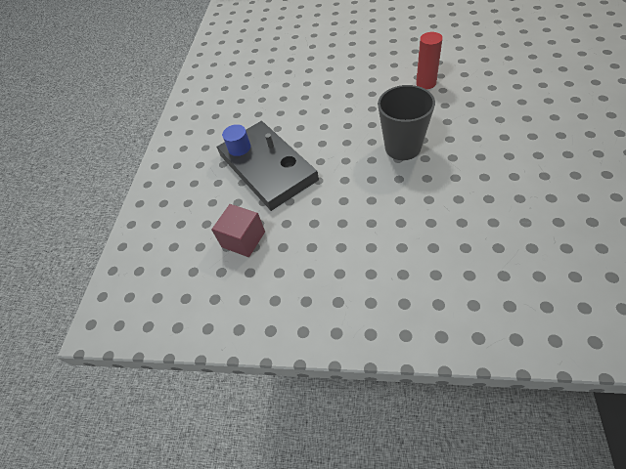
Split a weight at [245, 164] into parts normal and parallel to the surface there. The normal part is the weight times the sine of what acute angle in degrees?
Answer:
90°
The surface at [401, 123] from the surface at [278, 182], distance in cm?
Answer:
16.9 cm
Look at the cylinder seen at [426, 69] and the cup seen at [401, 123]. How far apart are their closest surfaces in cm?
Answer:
9.5 cm
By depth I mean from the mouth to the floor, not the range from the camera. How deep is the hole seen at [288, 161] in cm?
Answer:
1.2 cm
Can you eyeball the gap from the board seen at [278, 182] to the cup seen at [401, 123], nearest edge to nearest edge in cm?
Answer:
9.8 cm
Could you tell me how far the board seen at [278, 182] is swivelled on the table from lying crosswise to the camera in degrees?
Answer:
53°
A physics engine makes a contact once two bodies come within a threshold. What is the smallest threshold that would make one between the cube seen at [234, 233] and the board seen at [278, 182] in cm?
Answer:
3.1 cm
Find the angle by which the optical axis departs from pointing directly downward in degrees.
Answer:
35°
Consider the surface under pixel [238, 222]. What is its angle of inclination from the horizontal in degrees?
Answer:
0°
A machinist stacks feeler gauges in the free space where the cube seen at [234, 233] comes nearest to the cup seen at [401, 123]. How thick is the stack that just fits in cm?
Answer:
19.1 cm
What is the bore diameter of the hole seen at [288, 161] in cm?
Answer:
2.2 cm
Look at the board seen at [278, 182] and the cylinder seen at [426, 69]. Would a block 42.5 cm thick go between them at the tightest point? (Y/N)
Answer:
N
